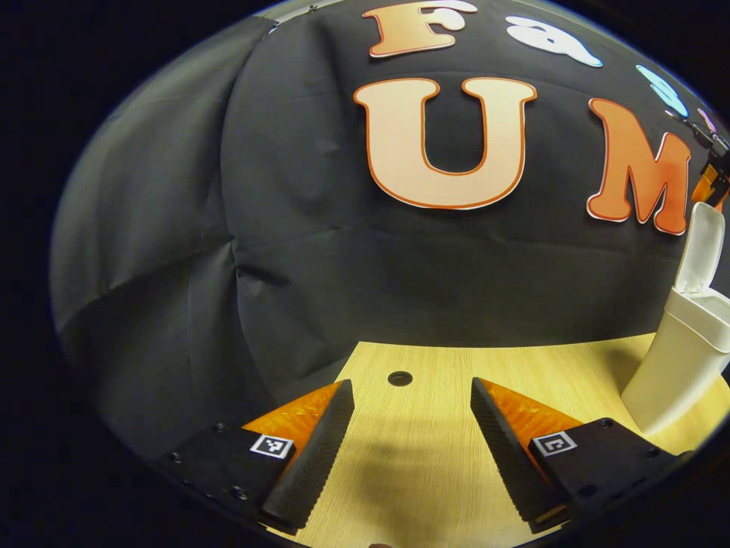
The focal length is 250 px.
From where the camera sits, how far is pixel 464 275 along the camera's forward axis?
487 mm

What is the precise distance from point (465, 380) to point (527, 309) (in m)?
0.244

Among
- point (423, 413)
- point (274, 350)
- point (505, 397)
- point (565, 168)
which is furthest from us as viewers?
point (274, 350)

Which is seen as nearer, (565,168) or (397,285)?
(565,168)

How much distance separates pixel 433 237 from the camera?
18.42 inches

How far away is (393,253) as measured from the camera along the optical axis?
518mm

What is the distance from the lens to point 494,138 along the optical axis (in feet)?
1.065

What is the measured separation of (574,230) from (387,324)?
1.702ft

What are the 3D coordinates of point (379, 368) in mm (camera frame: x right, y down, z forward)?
(30, 273, 577)

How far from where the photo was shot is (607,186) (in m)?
0.267

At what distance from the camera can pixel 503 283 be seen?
463 mm

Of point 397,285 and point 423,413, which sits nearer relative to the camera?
point 423,413

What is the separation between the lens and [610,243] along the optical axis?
31.6cm

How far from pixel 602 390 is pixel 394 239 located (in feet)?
2.138

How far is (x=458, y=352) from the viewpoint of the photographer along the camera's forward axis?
0.580 metres

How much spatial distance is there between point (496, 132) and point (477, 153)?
6.2 cm

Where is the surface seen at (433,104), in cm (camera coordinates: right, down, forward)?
(10.5, -36.0, 33.6)
